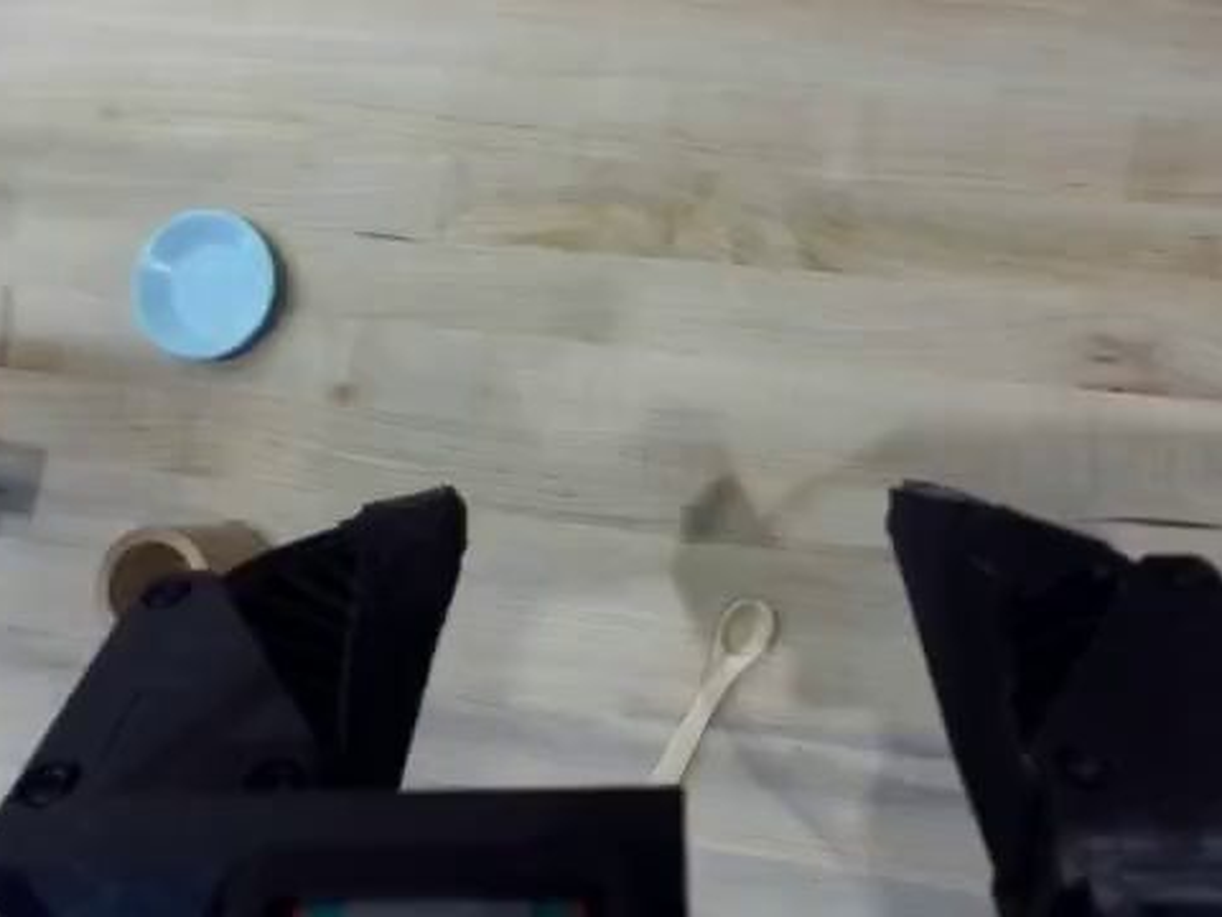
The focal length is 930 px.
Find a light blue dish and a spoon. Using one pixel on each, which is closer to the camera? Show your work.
Light blue dish: pixel (204, 271), depth ~ 49.3 cm
Spoon: pixel (747, 625), depth ~ 44.8 cm
Depths: 44.8 < 49.3
Closer: spoon
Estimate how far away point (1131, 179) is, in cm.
44.0
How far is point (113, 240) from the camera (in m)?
0.506
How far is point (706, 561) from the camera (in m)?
0.454
